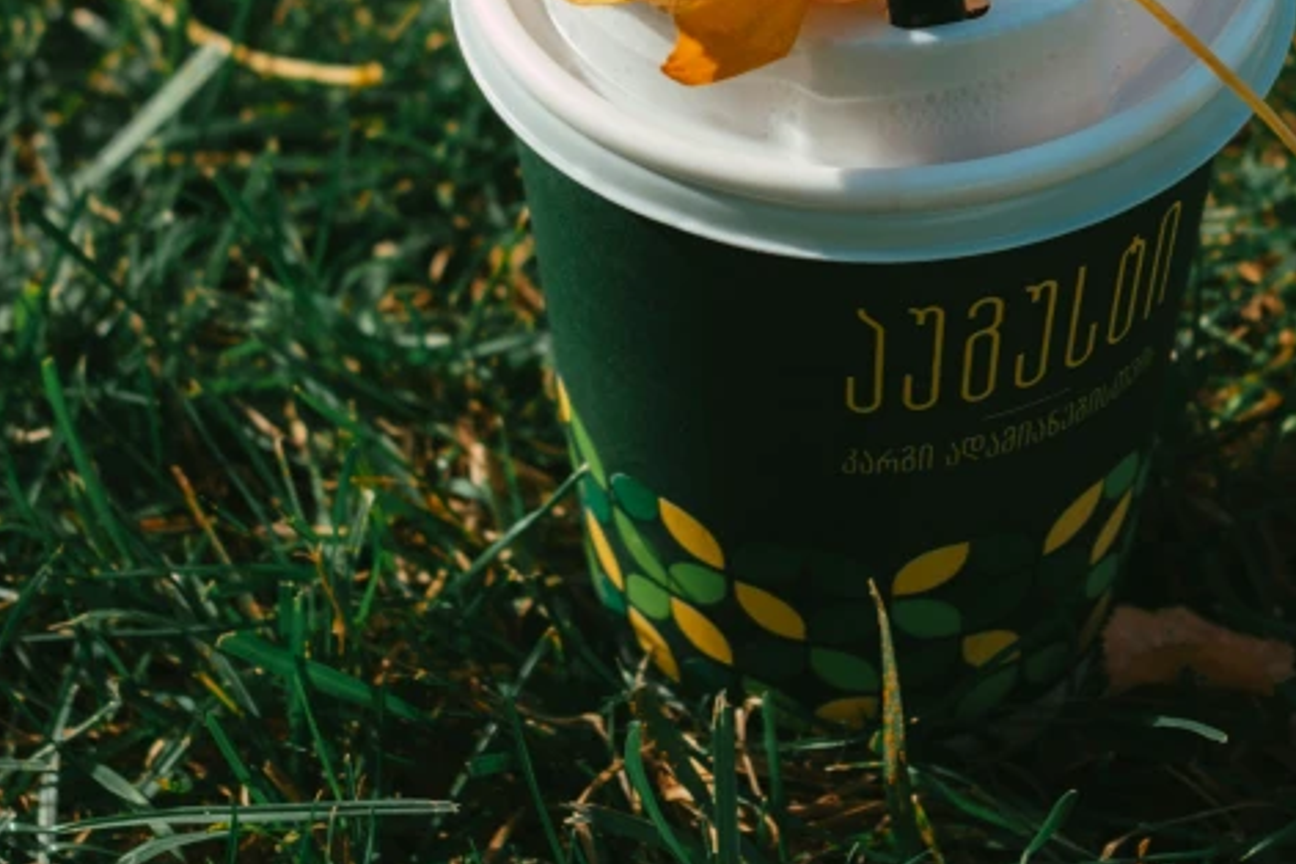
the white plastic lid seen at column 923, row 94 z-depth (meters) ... 0.383
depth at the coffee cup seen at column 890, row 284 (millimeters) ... 388
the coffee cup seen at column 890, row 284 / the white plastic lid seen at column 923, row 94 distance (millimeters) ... 22
